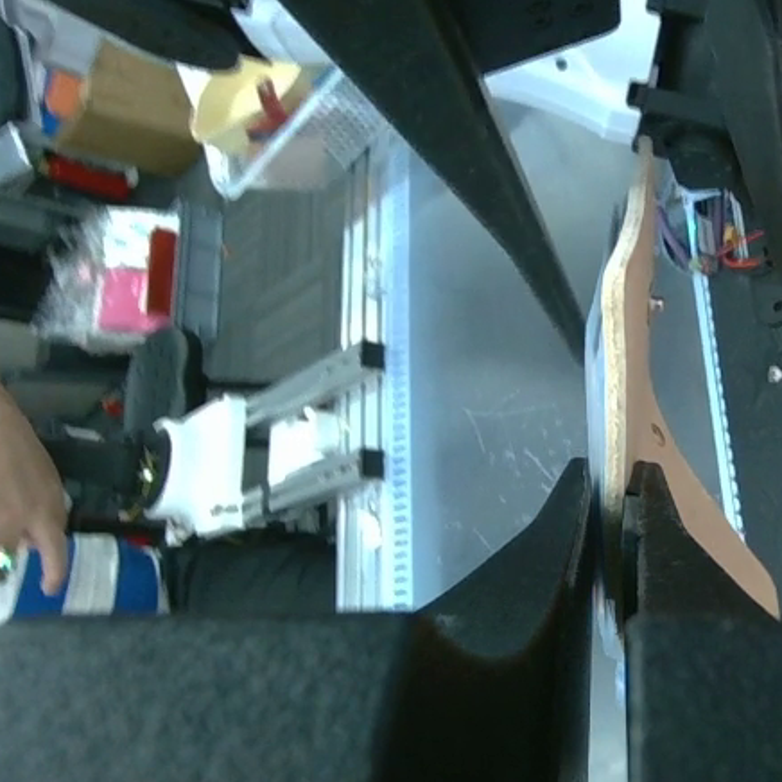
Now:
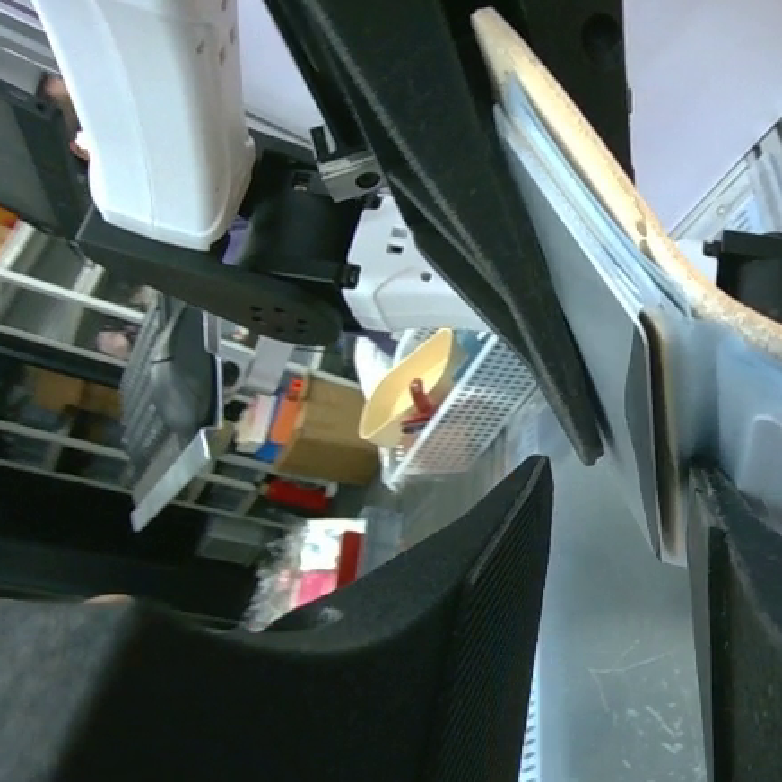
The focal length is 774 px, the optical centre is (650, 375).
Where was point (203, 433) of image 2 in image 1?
[13, 128]
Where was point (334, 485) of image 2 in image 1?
[134, 171]
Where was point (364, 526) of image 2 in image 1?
[178, 224]
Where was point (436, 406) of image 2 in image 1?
[290, 114]
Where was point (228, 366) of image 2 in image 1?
[28, 40]
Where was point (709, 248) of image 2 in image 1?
[653, 3]
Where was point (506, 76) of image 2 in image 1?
out of view
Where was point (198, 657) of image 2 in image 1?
on the gripper
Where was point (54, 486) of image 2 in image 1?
out of view
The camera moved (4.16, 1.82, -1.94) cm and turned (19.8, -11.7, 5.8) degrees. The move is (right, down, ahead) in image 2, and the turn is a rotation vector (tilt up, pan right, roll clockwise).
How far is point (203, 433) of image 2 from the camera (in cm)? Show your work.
In image 1: (13, 128)
Lens distortion: too large to triangulate
Depth ≈ 51.6 cm
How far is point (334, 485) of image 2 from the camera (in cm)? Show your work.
In image 1: (134, 171)
Lens distortion: small
Without the rotation = (134, 171) rotated by (-19.8, 11.7, -5.8) degrees = (342, 490)
Shift in x = 342 - 334 = 8 px, too small to triangulate
Depth ≈ 428.5 cm
